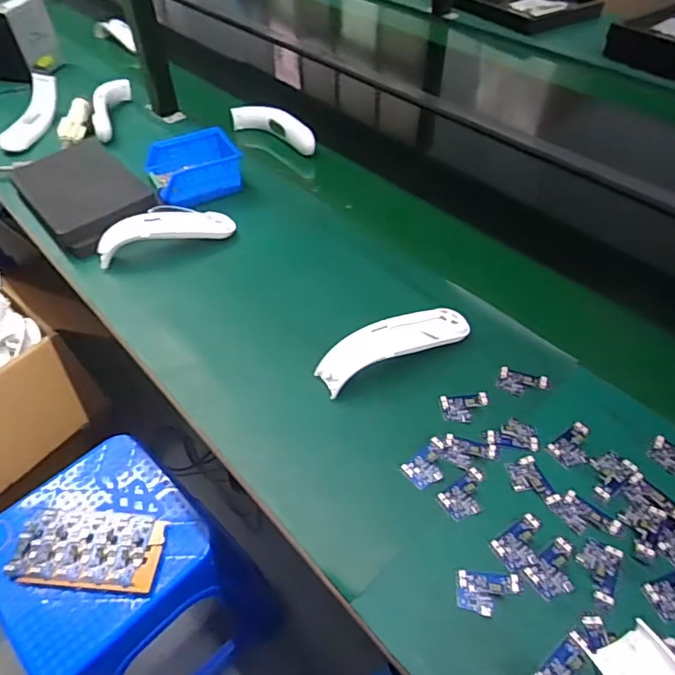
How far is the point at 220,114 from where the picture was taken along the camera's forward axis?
1129mm

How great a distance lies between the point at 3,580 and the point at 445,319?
719 millimetres

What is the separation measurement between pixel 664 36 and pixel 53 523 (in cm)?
170.1

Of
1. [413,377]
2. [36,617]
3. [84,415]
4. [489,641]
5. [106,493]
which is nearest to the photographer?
[489,641]

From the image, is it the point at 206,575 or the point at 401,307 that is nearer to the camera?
the point at 401,307

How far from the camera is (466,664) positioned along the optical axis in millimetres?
426

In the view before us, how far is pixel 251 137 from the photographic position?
104.2cm

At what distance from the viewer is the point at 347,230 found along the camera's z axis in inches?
31.43

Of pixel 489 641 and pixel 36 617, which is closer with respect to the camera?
pixel 489 641

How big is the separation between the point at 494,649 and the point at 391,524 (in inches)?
5.15

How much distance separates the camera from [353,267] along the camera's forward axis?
0.751 m

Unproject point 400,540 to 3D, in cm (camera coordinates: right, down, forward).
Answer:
(5.9, 19.1, 48.5)

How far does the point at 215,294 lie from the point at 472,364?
38.2cm

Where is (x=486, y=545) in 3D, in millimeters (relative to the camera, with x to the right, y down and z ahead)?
(140, 196, 483)

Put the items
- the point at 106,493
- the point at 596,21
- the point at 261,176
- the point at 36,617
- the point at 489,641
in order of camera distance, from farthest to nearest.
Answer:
1. the point at 596,21
2. the point at 261,176
3. the point at 106,493
4. the point at 36,617
5. the point at 489,641

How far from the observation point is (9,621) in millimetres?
703

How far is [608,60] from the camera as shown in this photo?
1345 millimetres

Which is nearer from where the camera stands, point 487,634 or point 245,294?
point 487,634

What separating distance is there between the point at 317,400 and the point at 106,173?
566mm

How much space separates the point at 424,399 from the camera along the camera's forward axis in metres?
0.592

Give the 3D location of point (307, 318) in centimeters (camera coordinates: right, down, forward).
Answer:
(-4.3, -2.7, 73.2)

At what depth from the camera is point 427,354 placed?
618 millimetres

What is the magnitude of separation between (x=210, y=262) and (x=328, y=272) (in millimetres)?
183
